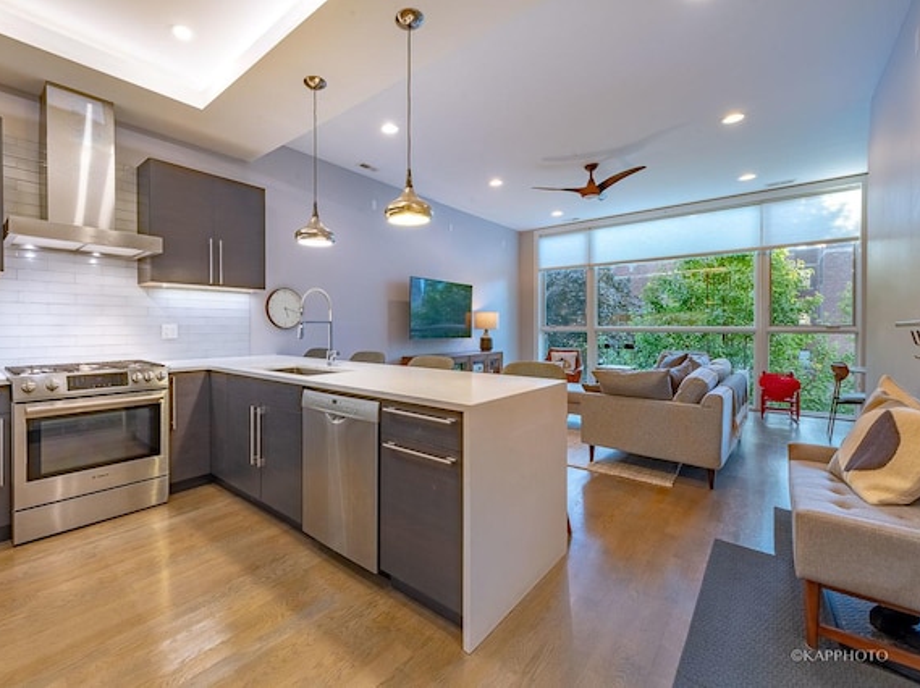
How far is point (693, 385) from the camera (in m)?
3.23
